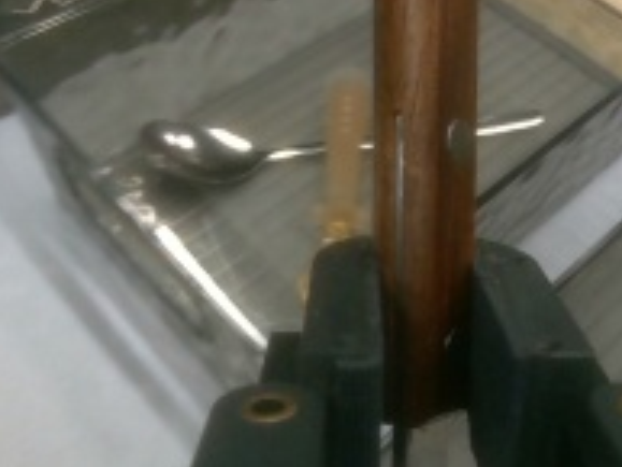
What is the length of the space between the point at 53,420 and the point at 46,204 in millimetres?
95

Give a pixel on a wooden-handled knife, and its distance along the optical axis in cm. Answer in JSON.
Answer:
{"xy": [423, 69], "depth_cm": 7.7}

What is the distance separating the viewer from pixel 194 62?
31.2 cm

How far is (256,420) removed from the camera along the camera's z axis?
0.066 meters

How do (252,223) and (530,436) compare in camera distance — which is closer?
(530,436)

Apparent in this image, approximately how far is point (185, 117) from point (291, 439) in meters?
0.280

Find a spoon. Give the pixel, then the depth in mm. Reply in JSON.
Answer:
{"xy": [207, 149], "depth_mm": 293}

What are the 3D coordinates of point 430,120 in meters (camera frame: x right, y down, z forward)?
(0.013, -0.013, 0.077)

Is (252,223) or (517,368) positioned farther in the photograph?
(252,223)

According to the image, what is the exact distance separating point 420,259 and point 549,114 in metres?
0.279

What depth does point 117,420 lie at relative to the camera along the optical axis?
249mm

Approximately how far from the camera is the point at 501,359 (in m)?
0.076

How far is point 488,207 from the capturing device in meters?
0.220

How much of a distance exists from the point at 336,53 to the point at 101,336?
18.2 cm

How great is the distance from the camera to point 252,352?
0.197 metres

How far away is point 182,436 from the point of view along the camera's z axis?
247mm

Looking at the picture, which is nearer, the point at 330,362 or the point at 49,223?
the point at 330,362

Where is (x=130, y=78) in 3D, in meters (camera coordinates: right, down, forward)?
(-0.073, -0.063, 0.292)

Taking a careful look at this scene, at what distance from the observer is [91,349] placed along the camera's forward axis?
264mm
